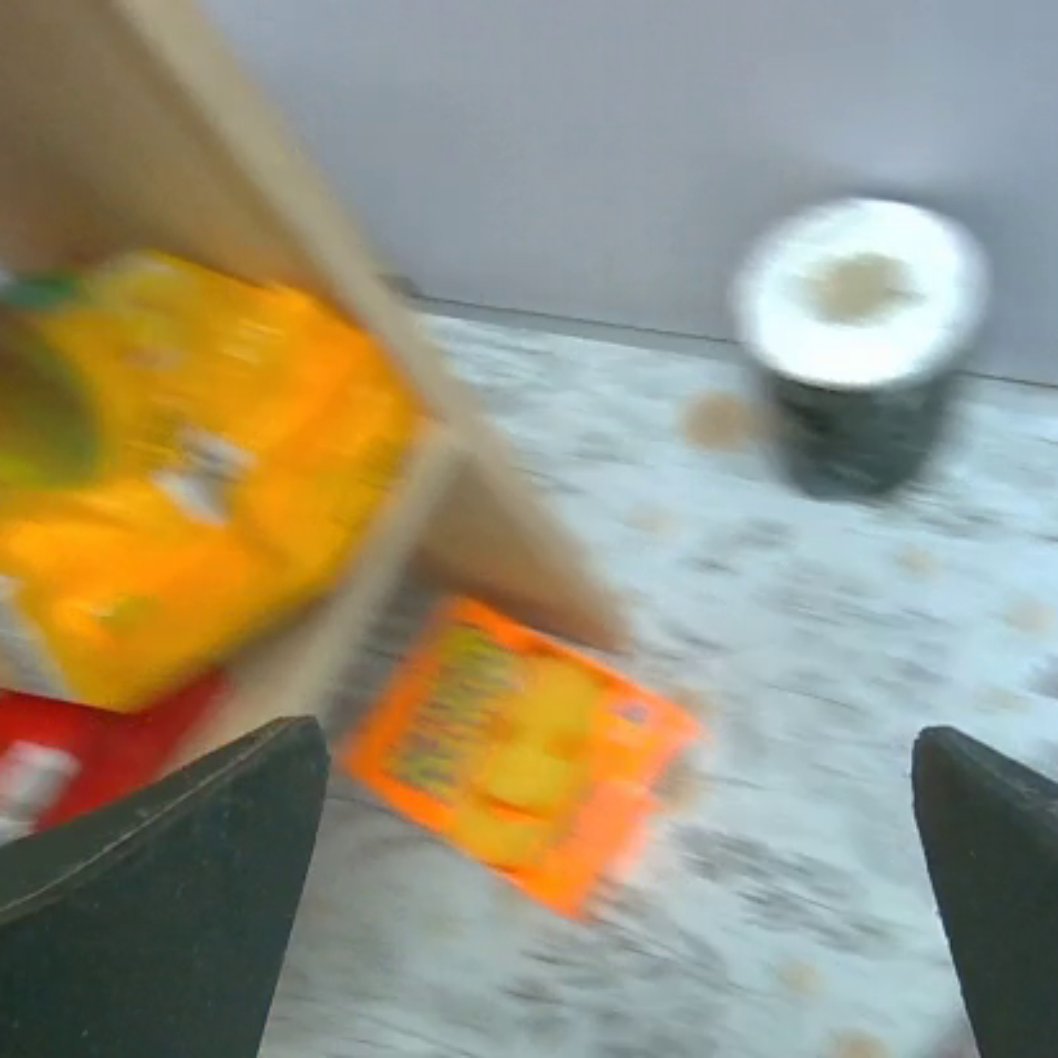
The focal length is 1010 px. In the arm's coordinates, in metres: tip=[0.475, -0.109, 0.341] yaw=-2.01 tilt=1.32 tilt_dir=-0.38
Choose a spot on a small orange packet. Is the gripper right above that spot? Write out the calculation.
Small orange packet: pixel (517, 745)
Going straight down, the gripper lands at: (790, 977)
Gap right in the image ~ -0.116 m
Gap up in the image ~ 0.100 m
Image right, in the arm's axes = (cos(yaw), sin(yaw)) = (cos(-2.01), sin(-2.01)) = (-0.425, -0.905)
Image up, in the arm's axes = (-sin(yaw), cos(yaw)) = (0.905, -0.425)
Move = gap right * image right + gap up * image up = -0.116 * (-0.425, -0.905) + 0.100 * (0.905, -0.425) = (0.140, 0.062) m
Goal = tip + move = (0.475, -0.109) + (0.140, 0.062) = (0.615, -0.047) m
Length of the move = sqrt(0.140**2 + 0.062**2) = 0.153 m
Lined up (within 0.02 m)? 0.153 >= 0.02, so no
